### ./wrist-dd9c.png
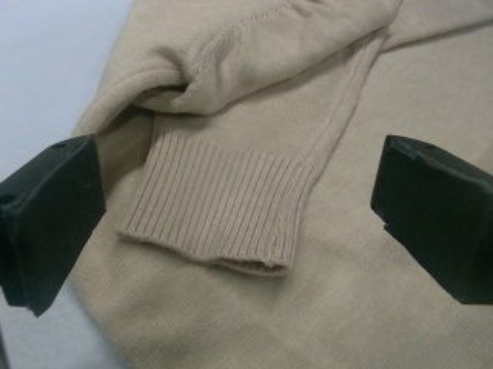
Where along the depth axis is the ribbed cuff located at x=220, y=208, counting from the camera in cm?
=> approximately 16.1 centimeters
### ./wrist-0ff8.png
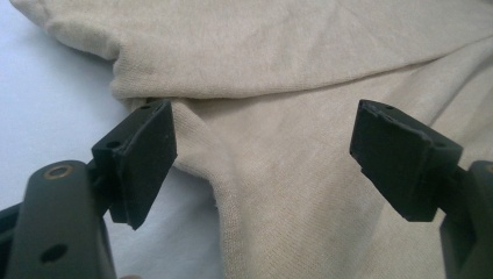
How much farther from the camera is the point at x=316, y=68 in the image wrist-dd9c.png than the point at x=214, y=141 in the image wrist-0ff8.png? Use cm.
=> 9.1 centimeters
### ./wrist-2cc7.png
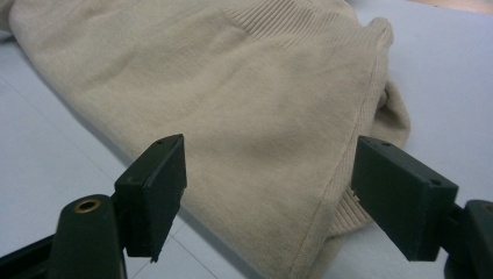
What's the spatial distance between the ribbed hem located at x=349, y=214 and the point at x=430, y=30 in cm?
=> approximately 25.2 centimeters
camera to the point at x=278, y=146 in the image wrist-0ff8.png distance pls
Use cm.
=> approximately 15.2 centimeters
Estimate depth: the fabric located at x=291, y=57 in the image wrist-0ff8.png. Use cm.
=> approximately 19.0 centimeters
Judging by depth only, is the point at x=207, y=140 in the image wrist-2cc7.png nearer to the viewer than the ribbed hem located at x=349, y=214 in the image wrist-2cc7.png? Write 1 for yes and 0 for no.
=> 0
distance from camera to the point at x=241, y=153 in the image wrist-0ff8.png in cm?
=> approximately 14.6 centimeters
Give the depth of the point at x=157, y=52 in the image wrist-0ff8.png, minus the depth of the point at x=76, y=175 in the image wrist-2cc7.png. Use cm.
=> -3.0 centimeters
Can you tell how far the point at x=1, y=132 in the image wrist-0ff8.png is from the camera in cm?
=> approximately 14.1 centimeters
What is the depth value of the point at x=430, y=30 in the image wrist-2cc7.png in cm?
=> approximately 27.5 centimeters
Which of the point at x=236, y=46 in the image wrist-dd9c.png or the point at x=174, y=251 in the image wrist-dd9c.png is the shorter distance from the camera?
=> the point at x=174, y=251 in the image wrist-dd9c.png
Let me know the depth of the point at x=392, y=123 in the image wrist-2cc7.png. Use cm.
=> approximately 18.7 centimeters
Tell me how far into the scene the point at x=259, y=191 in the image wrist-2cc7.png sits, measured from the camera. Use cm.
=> approximately 14.6 centimeters
